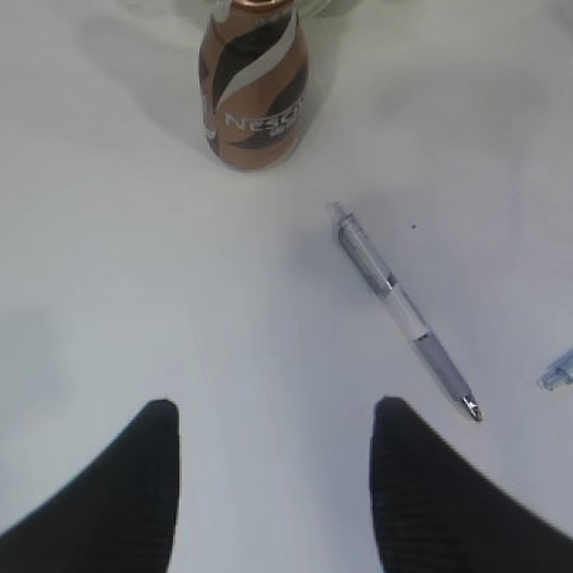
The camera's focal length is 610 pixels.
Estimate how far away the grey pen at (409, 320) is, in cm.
35.0
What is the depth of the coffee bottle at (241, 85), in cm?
30.8
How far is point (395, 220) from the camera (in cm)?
37.7
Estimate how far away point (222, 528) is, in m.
0.327
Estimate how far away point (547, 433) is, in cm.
34.6
